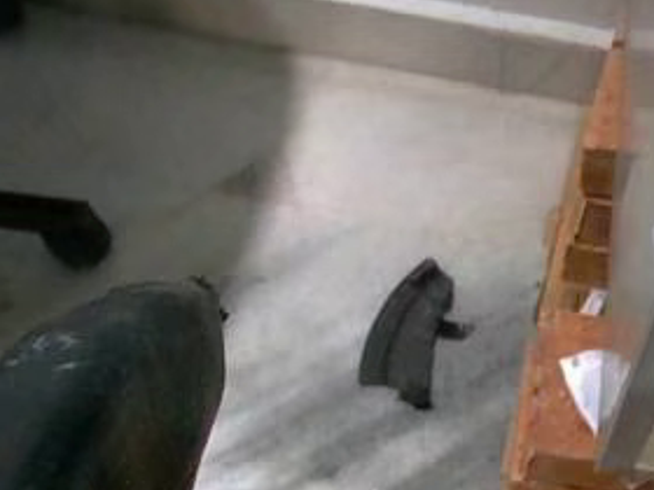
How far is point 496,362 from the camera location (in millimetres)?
761

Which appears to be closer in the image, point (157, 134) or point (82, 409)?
point (82, 409)

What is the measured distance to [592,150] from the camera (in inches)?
24.60

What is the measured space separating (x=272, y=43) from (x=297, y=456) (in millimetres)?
411

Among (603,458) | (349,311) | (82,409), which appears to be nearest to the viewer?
(82,409)

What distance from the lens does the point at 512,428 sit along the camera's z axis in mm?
711

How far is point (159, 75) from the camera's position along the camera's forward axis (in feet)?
3.111

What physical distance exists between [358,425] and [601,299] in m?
0.220

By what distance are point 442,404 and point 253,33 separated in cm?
41.6

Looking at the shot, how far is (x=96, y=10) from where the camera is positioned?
0.989m

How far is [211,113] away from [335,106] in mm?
117

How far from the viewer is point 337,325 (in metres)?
0.800

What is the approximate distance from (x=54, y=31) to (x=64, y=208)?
262mm

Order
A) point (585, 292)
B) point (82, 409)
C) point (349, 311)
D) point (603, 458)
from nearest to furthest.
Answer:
1. point (82, 409)
2. point (603, 458)
3. point (585, 292)
4. point (349, 311)

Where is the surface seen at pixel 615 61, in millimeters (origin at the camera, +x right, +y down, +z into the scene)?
(206, -131, 656)

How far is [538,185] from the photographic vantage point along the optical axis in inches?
32.68

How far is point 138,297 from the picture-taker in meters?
0.089

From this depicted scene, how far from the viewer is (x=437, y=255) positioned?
81.5 cm

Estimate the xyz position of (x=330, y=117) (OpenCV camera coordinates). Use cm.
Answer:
(0.5, -11.8, 89.7)

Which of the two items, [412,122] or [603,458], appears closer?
[603,458]

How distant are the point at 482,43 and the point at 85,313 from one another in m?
0.801

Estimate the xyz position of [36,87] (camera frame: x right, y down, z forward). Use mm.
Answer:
(-275, -151, 960)

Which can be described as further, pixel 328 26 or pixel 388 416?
pixel 328 26
